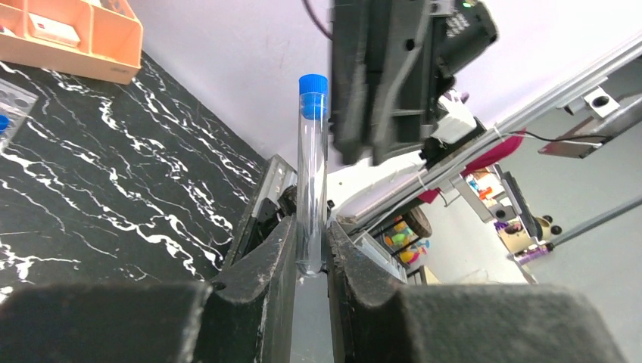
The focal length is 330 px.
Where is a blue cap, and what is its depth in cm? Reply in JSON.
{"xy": [313, 82], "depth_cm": 13.6}
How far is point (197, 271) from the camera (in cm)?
45.9
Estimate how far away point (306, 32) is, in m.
0.672
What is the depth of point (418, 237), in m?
2.188
